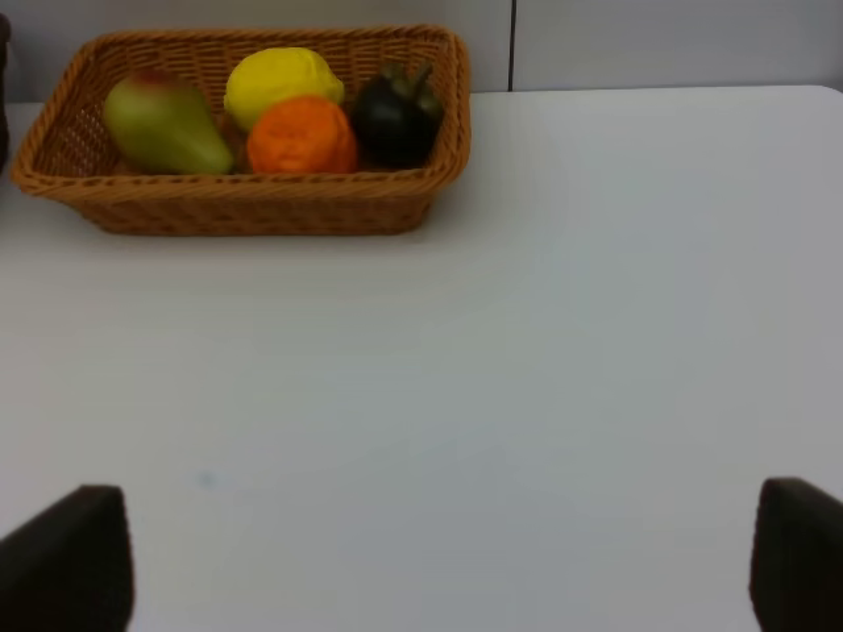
Query: After the wrist spins the camera 360 degrees about its viewing axis, where does the pear at pixel (156, 117) appear, left or right?
Result: left
Query: In which direction, right or left, would the tan basket at pixel (69, 161) travel across the frame if it were brought toward the middle?
Result: right
Query: If arms enter from the left and right edges of the photo and the nearer arm always does the grasp, should the right arm take the tan basket at pixel (69, 161)?
Result: no
